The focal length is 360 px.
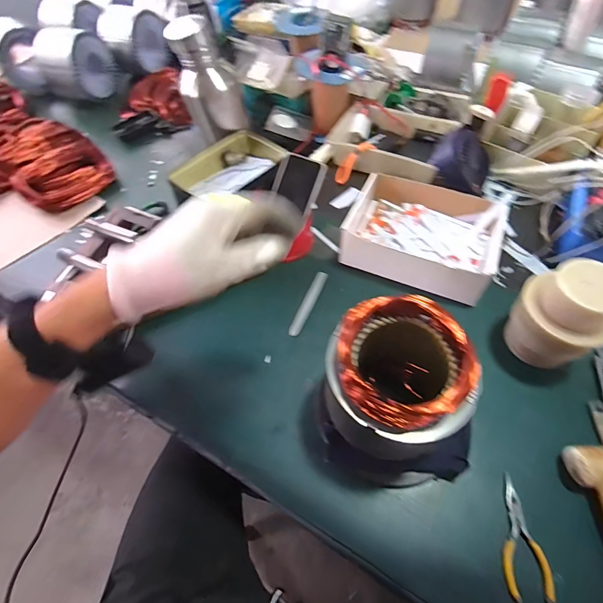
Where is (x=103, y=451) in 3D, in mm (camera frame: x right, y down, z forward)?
(-658, 501, 1221)

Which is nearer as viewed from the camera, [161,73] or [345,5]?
[161,73]

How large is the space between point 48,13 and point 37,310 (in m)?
1.282

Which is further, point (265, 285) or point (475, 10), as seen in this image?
point (475, 10)

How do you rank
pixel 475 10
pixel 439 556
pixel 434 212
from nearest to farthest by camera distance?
1. pixel 439 556
2. pixel 434 212
3. pixel 475 10

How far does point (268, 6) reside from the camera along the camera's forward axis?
1.190 m

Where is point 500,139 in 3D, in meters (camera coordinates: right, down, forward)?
(0.417, -0.338, 0.731)

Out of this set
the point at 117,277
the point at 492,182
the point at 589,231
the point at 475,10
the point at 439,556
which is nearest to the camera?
the point at 117,277

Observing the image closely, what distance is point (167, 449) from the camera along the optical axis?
681 mm

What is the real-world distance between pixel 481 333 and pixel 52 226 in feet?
2.813

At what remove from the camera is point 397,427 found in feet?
1.122

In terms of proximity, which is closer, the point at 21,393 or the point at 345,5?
the point at 21,393

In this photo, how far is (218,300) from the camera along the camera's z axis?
609 millimetres

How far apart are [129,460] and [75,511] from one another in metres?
0.191

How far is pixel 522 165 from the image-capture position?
2.284 ft

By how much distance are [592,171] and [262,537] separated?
1.220 m

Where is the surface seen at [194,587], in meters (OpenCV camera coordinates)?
(-0.148, 0.398, 0.507)

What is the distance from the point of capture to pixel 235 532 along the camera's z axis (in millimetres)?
623

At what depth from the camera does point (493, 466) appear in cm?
45.5

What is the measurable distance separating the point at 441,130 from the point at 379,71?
271 millimetres

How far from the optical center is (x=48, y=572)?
3.482 feet

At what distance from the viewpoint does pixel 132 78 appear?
3.552ft

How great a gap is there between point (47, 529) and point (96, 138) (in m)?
1.150
